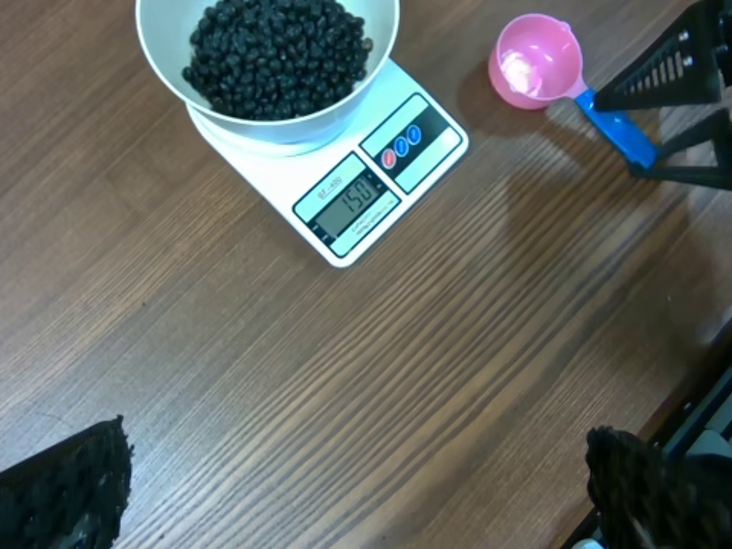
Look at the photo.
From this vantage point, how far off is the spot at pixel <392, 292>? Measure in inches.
15.4 in.
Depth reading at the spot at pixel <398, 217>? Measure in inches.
15.1 in.
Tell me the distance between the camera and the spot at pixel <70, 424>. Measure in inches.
14.3 in.
